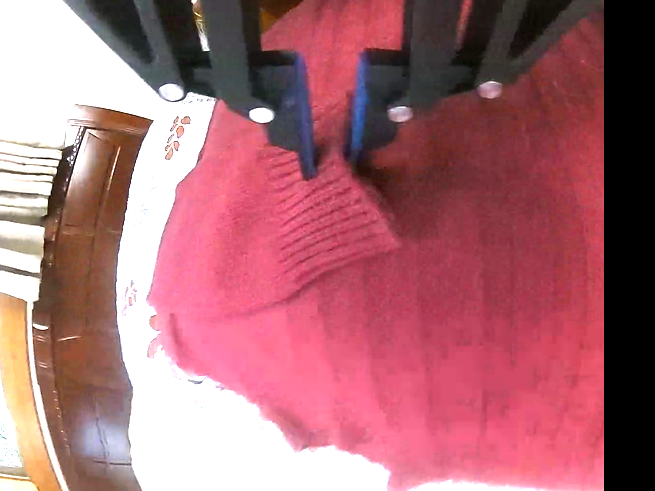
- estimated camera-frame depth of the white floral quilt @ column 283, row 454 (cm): 27.5
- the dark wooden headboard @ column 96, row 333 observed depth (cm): 87.1
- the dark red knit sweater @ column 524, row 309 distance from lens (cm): 8.8
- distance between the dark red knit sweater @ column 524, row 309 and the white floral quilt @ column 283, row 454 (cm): 30.3
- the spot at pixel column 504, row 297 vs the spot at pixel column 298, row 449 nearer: spot at pixel column 504, row 297
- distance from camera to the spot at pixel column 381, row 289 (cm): 13.2
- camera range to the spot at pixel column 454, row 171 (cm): 11.4
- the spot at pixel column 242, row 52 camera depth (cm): 5.9
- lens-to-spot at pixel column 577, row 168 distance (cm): 7.6
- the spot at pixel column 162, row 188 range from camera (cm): 52.8
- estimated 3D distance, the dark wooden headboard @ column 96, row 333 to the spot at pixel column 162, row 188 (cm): 74.4
